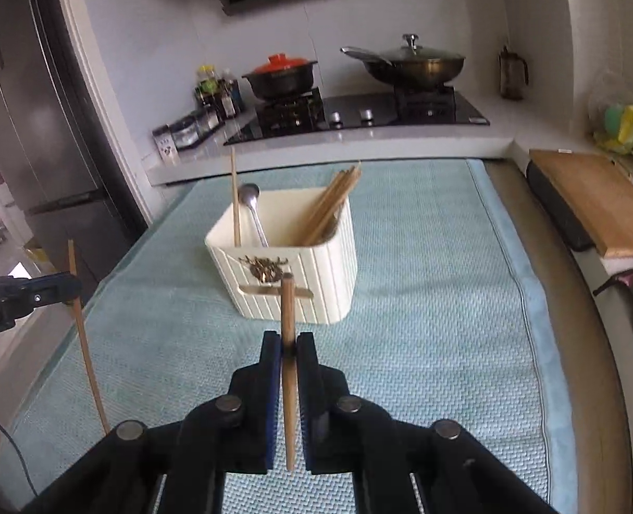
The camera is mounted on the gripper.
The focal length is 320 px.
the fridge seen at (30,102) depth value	27.5 inches
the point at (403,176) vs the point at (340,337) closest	the point at (340,337)
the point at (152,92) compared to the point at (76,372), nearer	the point at (76,372)
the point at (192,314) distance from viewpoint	18.1 inches
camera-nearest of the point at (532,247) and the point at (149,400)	the point at (149,400)
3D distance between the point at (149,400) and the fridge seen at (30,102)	45.4 inches
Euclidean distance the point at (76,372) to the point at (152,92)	36.2 inches
